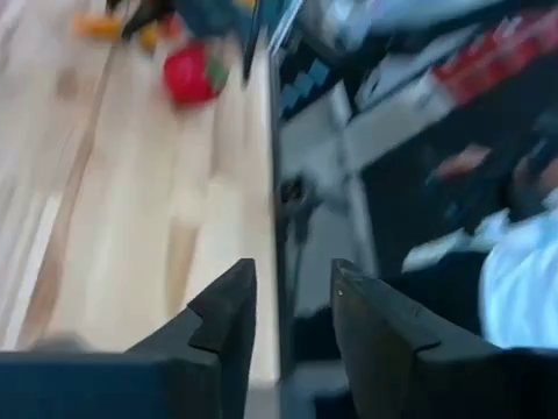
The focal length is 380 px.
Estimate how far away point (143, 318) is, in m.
0.295
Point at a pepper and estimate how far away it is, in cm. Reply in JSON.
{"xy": [194, 71], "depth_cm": 37.8}
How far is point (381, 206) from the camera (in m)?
2.299
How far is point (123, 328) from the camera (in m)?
0.281
